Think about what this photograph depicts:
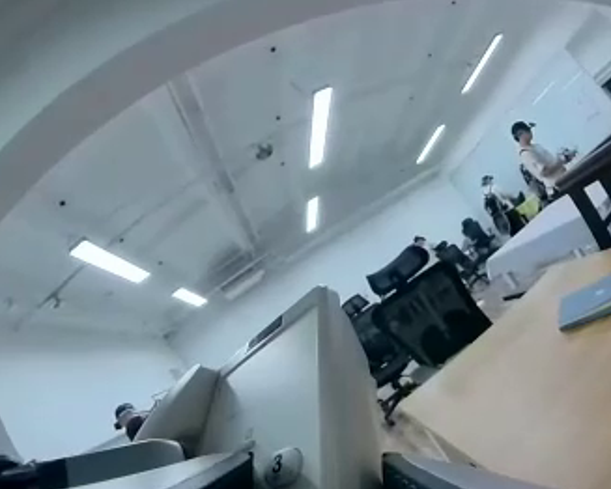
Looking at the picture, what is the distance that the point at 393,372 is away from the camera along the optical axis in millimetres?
2210

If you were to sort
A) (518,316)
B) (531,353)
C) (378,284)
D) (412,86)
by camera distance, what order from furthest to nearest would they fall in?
(412,86)
(378,284)
(518,316)
(531,353)

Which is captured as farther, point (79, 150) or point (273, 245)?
point (273, 245)

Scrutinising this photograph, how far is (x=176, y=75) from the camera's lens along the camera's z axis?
1.03 metres

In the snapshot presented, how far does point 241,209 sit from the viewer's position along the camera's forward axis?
15.495ft

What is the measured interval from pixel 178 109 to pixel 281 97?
51.39 inches

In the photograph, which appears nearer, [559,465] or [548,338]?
[559,465]

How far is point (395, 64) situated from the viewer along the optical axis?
3904 millimetres

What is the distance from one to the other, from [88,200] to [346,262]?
167.62 inches

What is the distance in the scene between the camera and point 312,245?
578.2 cm

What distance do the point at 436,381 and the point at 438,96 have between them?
574.8cm

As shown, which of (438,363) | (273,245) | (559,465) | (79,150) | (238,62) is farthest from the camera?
(273,245)

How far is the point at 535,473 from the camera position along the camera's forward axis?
23.2 cm

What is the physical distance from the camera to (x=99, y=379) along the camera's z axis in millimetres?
3179

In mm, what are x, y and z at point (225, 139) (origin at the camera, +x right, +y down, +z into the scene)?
(-945, -1273, 3374)

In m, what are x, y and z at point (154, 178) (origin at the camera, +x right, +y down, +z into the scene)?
(-1.641, -0.776, 2.998)

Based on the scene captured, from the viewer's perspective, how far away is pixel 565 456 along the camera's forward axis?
0.724 ft

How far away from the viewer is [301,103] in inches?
143.73

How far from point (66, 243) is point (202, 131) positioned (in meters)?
1.84

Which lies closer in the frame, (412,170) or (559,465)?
(559,465)

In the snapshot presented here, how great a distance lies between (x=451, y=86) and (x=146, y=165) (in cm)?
505.5

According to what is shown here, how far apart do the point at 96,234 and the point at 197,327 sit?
323.4cm

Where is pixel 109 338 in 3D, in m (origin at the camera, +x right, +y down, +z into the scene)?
(-3.225, 1.369, 3.945)
